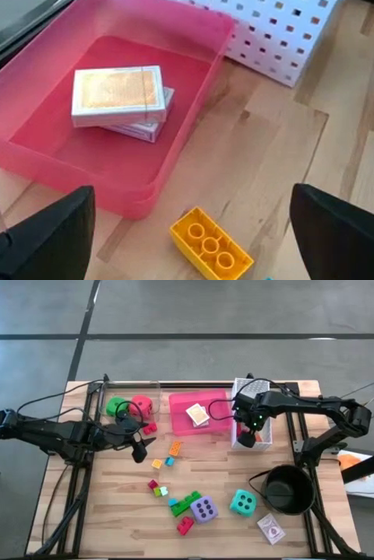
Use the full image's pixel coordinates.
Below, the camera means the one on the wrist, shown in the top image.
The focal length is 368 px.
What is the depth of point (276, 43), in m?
0.412
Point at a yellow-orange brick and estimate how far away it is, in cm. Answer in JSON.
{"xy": [212, 249], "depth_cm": 29.5}
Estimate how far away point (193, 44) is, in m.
0.460
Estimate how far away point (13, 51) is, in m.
0.438
